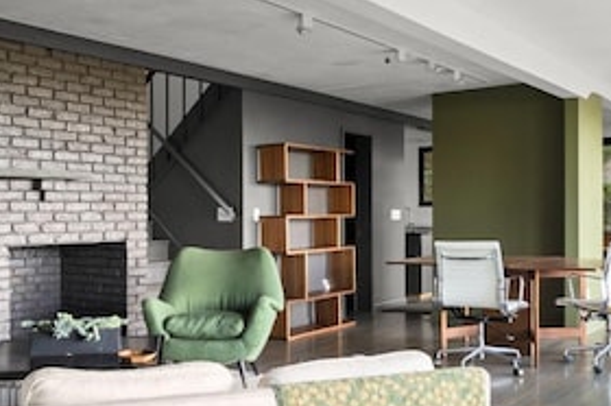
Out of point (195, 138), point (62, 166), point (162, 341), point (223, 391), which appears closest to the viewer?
point (223, 391)

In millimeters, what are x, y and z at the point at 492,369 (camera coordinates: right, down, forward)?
(1291, 1157, 5460)

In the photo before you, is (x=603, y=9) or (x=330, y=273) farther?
(x=330, y=273)

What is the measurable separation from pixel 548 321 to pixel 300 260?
7.92 ft

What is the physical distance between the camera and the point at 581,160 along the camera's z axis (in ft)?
23.1

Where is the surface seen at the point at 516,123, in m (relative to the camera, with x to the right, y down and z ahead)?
(1.98, -0.74, 7.51)

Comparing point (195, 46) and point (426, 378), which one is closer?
point (426, 378)

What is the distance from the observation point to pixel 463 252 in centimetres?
552

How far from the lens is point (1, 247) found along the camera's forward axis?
5240mm

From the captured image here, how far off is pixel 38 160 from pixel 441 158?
407 cm

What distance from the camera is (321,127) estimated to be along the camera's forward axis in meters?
8.27

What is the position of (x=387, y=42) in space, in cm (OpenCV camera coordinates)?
(57, -112, 563)

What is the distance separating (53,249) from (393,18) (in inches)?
136

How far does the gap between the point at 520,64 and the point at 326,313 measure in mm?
3244

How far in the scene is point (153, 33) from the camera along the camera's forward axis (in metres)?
5.37

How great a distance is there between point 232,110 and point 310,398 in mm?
5627

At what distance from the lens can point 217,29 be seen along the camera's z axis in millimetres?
5284

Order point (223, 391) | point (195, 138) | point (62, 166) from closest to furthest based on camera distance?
1. point (223, 391)
2. point (62, 166)
3. point (195, 138)

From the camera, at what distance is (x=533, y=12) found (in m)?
5.00

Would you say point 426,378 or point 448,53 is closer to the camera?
point 426,378

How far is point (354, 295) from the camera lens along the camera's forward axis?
9.01m

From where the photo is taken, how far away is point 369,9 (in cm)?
406

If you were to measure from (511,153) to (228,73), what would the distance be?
281cm
